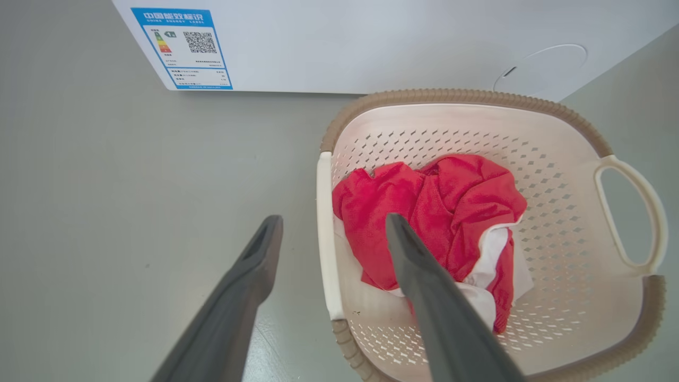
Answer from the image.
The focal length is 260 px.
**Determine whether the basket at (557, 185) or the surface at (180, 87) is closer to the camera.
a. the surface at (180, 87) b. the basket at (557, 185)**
b

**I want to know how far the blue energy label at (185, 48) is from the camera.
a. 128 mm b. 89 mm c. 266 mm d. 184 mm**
c

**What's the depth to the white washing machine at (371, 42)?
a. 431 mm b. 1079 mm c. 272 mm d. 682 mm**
c

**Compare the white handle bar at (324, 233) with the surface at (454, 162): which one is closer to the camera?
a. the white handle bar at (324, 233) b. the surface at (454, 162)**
a

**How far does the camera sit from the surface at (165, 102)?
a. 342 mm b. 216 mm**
a

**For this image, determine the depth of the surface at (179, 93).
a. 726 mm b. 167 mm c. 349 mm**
c

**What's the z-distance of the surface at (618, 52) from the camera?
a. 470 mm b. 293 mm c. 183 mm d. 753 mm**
b

